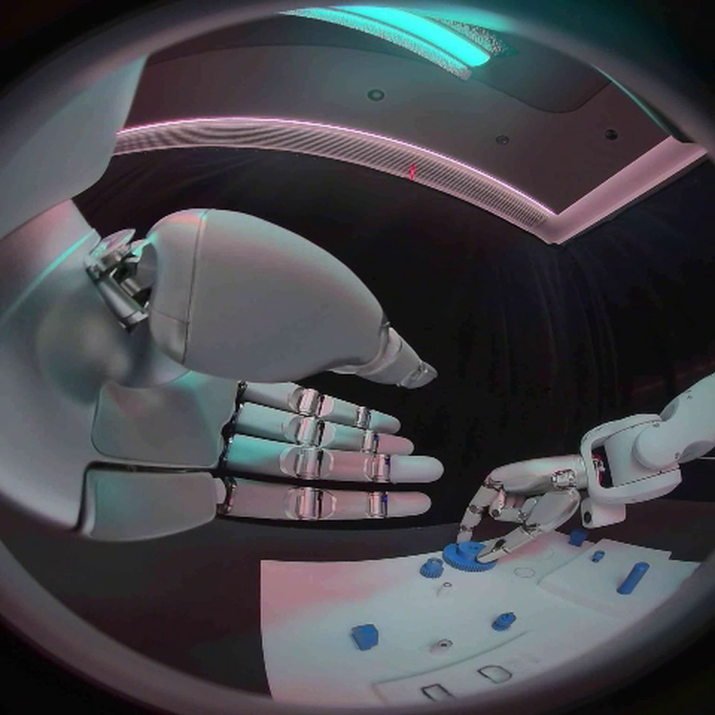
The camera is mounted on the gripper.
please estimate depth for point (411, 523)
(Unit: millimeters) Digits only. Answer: 293
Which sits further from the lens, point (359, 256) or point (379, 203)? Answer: point (379, 203)
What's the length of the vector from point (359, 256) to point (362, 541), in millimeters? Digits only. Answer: 700
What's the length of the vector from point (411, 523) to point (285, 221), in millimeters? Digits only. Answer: 905
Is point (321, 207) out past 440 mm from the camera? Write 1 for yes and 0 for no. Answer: 1
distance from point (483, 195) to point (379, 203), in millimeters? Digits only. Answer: 628
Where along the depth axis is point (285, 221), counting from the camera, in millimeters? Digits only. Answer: 612
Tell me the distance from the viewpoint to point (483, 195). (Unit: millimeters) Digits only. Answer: 880
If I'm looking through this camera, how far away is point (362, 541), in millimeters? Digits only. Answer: 245
